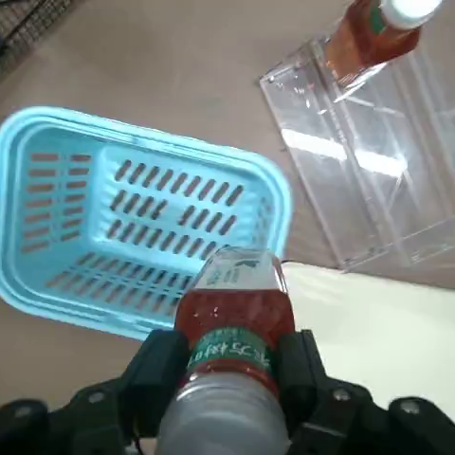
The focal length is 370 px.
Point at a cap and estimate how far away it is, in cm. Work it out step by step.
Pixel: (407, 14)
Edge pixels: (383, 14), (432, 14)
Span in the image = 432 - 383 = 49 px
Real span ~ 3.4 cm
Depth = focal length * real span / span in the image = 370 * 3.4 / 49 = 25.7 cm
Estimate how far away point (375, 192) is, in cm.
55.9
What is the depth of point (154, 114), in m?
0.548
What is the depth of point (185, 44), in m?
0.526
